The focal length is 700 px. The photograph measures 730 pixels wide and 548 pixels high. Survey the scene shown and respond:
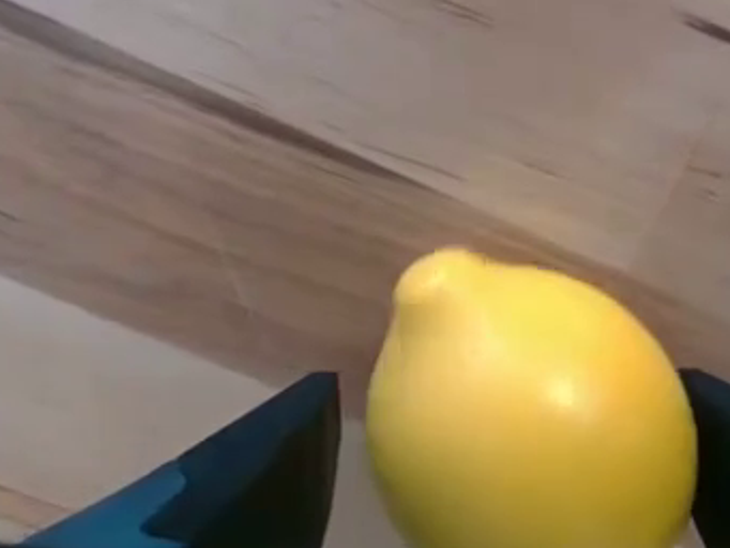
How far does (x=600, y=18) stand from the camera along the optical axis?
95 mm

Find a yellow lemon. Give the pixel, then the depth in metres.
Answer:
(531, 452), 0.082 metres

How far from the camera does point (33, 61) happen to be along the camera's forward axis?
110 millimetres

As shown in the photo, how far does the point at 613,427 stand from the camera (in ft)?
0.270

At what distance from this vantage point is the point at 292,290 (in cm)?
11.7

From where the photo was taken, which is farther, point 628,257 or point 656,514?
point 628,257

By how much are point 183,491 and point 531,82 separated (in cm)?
7.1

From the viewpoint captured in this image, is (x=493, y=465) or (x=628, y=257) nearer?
(x=493, y=465)

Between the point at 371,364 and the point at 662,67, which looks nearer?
the point at 662,67

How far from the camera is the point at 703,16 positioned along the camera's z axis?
0.092m

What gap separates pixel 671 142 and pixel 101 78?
0.281ft

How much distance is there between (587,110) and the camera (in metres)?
0.100

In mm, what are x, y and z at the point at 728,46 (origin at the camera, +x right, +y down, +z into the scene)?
(52, -32, 93)

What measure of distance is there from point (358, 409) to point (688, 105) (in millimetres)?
74

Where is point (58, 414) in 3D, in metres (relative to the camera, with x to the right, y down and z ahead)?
(-0.055, 0.026, 0.133)

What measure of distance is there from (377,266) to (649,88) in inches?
1.95

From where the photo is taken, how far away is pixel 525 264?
0.110m

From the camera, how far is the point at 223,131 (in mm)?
109
